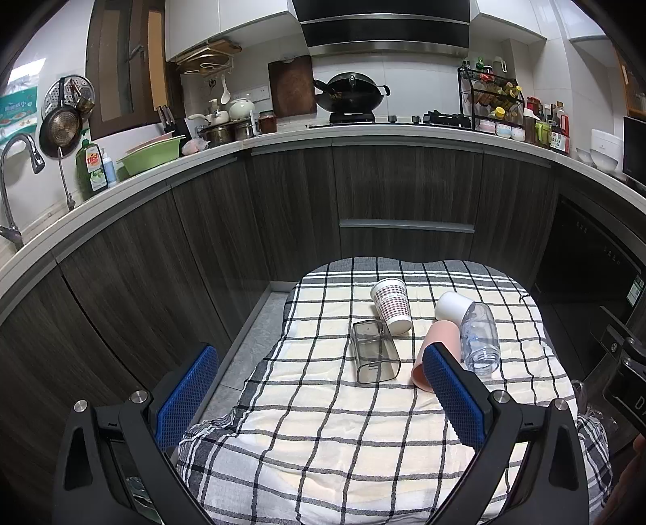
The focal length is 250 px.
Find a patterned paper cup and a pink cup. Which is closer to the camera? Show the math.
Patterned paper cup: pixel (389, 296), depth ≈ 44.5 cm
Pink cup: pixel (445, 332), depth ≈ 35.1 cm
Comparison: 35.1 < 44.5
Closer: pink cup
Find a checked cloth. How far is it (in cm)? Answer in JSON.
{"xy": [313, 445], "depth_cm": 28.2}
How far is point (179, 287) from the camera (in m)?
0.669
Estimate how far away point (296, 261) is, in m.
1.215
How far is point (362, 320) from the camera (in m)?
0.479
